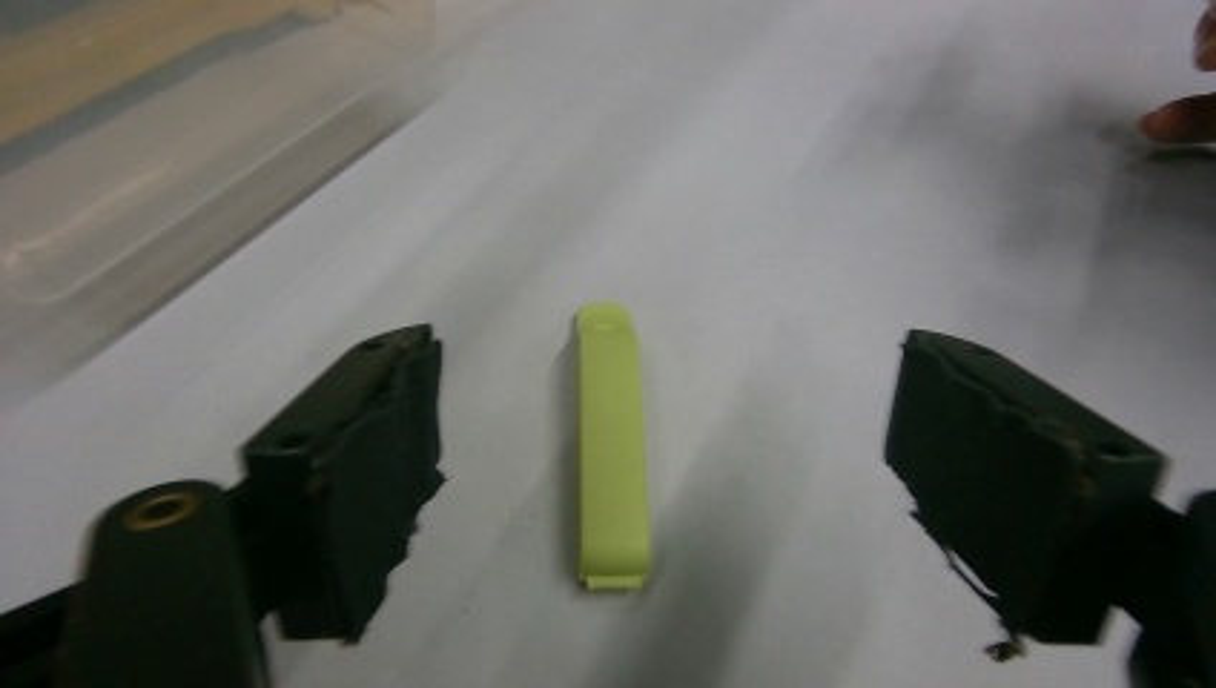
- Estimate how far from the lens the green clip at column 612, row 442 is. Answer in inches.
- ~5.0 inches
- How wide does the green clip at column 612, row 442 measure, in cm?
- ~1.3 centimetres
